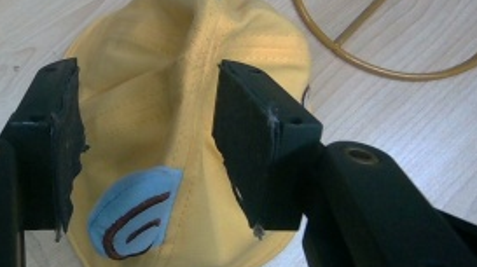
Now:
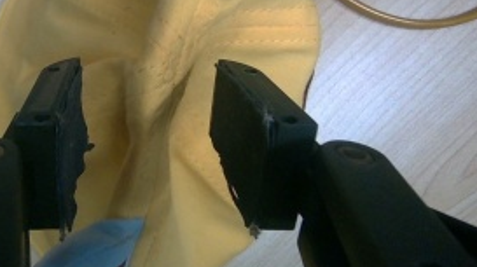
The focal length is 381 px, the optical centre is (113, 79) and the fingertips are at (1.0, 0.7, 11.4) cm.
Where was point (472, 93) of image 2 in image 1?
[467, 136]
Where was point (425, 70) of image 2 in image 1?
[421, 115]
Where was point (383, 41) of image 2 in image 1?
[380, 90]
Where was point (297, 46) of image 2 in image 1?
[293, 64]
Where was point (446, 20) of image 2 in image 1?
[434, 73]
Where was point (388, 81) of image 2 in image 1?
[389, 123]
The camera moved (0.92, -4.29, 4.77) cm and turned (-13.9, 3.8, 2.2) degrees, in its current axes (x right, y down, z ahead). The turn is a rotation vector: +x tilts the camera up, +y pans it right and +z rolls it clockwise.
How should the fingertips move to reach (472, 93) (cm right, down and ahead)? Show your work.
Match in image 1: (467, 136)
Lens distortion: small
With the camera's turn undone = (467, 136) rotated by (13.9, -3.8, -2.2) degrees = (422, 30)
Parallax in y = 30 - 93 = -63 px
Pixels from centre = 30 - 79 = -49 px
Depth = (focal length * move down - pixels from centre * move ahead) / parallax = (381 * (-4.29) - (-49) * 4.77) / (-63) = (-1634.49 - (-233.73)) / (-63) = -1400.76 / (-63) = 22.2 cm
Right of the camera ~ 21.2 cm
Down from the camera ~ 0.8 cm
Offset = (right, down, depth) - fingertips = (21.2, 0.8, 22.2) - (1.0, 0.7, 11.4) = (20.2, 0.1, 10.8) cm
Is that point where the fingertips would close? no
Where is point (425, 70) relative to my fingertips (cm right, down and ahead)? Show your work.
Match in image 1: (421, 115)
Lens distortion: small
With the camera's turn undone = (421, 115) rotated by (13.9, -3.8, -2.2) degrees = (383, 12)
Parallax in y = 12 - 70 = -58 px
Pixels from centre = 12 - 79 = -67 px
Depth = (focal length * move down - pixels from centre * move ahead) / parallax = (381 * (-4.29) - (-67) * 4.77) / (-58) = (-1634.49 - (-319.59)) / (-58) = -1314.9 / (-58) = 22.7 cm
Right of the camera ~ 18.8 cm
Down from the camera ~ -0.5 cm
Offset = (right, down, depth) - fingertips = (18.8, -0.5, 22.7) - (1.0, 0.7, 11.4) = (17.8, -1.2, 11.3) cm
Is that point where the fingertips would close? no
